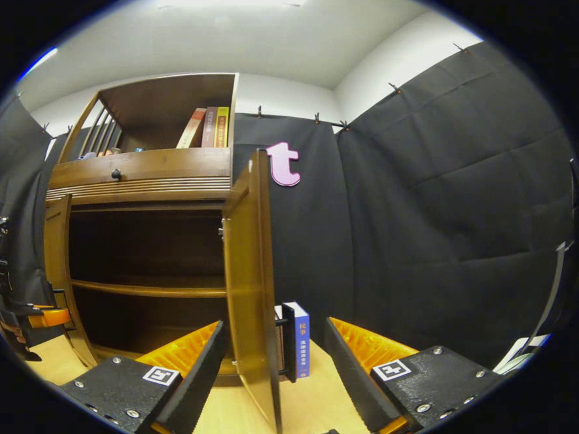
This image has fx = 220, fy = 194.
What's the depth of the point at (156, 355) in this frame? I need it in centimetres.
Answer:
Roughly 6.9 cm.
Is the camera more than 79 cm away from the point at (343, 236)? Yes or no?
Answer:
Yes.
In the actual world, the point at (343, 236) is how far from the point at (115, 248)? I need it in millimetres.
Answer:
Roughly 1165 mm.
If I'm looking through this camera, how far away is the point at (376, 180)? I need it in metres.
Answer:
Roughly 1.085 m.
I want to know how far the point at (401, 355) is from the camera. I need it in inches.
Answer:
Roughly 2.9 in.
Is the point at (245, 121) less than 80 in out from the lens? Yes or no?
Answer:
Yes.
